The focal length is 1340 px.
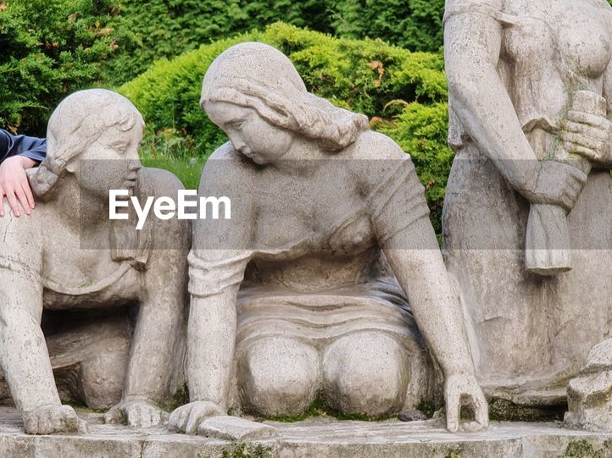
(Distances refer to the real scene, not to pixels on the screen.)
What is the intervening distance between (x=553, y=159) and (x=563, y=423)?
2.82 feet

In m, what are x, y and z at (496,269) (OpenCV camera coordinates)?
(0.64, 0.14, 4.55)

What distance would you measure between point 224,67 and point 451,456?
1.39 m

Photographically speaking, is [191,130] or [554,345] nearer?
[554,345]

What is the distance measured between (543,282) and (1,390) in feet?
6.31

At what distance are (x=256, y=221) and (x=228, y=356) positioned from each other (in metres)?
0.46

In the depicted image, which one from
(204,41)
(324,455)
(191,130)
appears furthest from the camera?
(204,41)

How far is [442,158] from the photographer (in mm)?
8340

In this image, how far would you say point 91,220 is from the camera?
14.2 ft

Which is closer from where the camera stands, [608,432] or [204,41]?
[608,432]

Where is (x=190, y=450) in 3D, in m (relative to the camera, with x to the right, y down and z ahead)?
(-0.35, 0.66, 3.98)

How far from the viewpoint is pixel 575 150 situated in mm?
4422

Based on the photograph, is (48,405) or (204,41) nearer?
(48,405)

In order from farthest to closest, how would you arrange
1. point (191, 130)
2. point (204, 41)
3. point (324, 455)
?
1. point (204, 41)
2. point (191, 130)
3. point (324, 455)

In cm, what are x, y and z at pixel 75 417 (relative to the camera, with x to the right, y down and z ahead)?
(-72, 59, 412)

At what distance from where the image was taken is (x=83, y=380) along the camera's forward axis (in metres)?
4.56

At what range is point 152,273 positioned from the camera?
442 centimetres

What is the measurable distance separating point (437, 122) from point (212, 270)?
4463 mm

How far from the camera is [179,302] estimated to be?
4.45m

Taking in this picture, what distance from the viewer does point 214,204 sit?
431 cm

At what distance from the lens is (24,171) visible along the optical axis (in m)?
4.33

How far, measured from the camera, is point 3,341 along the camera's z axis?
13.7 feet

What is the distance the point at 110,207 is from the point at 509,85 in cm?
142
